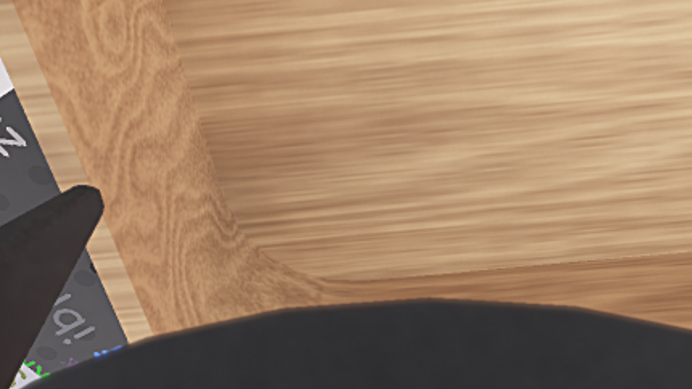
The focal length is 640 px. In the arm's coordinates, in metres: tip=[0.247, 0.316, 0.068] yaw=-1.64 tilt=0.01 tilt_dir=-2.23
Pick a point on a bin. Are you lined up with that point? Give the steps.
Bin: at (462, 7)
Spot straight below the gripper: (426, 65)
Gap right in the image ≈ 0.008 m
Gap up in the image ≈ 0.015 m
Image right, in the arm's axes = (cos(yaw), sin(yaw)) = (cos(-1.64), sin(-1.64)) = (-0.069, -0.998)
Image up, in the arm's axes = (-sin(yaw), cos(yaw)) = (0.998, -0.069)
Move = gap right × image right + gap up × image up = 0.008 × (-0.069, -0.998) + 0.015 × (0.998, -0.069) = (0.014, -0.009) m
New position = tip + move = (0.247, 0.316) + (0.014, -0.009) = (0.261, 0.307) m
Distance to move = √(0.014² + (-0.009)²) = 0.017 m
Lined up (within 0.02 m)? 0.017 < 0.02, so yes
